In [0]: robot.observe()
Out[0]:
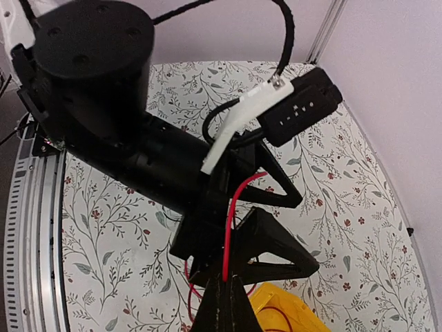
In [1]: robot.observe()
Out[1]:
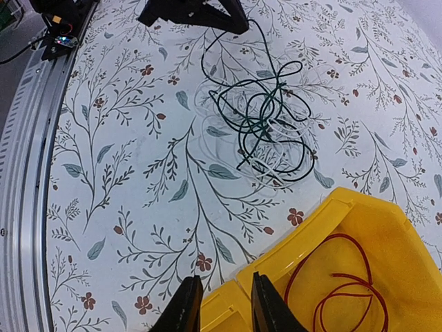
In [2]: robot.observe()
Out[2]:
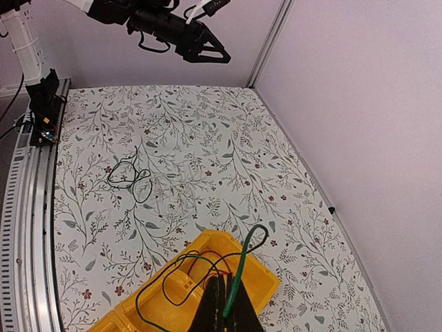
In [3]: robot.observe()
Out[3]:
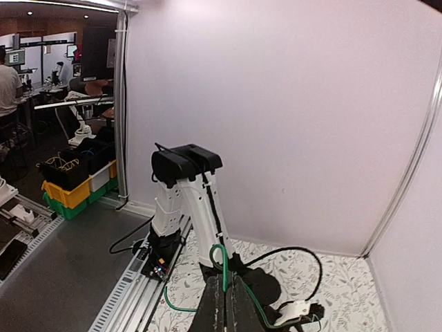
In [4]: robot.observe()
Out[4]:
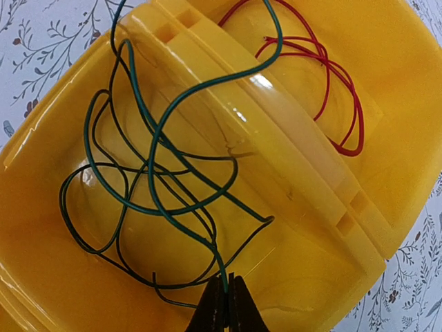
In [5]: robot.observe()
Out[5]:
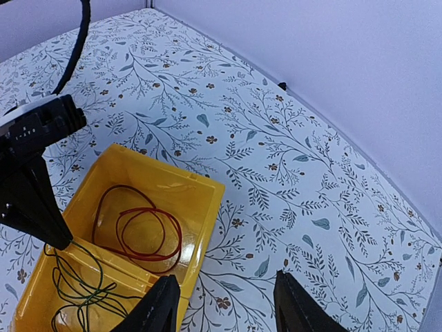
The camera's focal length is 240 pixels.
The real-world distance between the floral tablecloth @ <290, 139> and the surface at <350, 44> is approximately twenty-two centimetres.
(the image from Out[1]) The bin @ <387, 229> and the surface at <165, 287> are twenty centimetres apart.
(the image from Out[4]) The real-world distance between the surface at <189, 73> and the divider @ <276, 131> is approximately three centimetres.
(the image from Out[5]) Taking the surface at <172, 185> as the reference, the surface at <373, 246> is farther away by five centimetres.
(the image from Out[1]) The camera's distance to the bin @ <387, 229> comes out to fifteen centimetres.
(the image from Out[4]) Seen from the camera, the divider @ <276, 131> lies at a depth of seven centimetres.
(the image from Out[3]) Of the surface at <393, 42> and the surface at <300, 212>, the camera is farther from the surface at <300, 212>.
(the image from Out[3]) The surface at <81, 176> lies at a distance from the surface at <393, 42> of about one hundred eight centimetres.
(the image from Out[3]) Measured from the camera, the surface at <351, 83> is fifty-nine centimetres away.
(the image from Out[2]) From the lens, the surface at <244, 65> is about ninety-one centimetres away.
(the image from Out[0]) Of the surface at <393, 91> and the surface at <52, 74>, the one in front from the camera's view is the surface at <52, 74>.
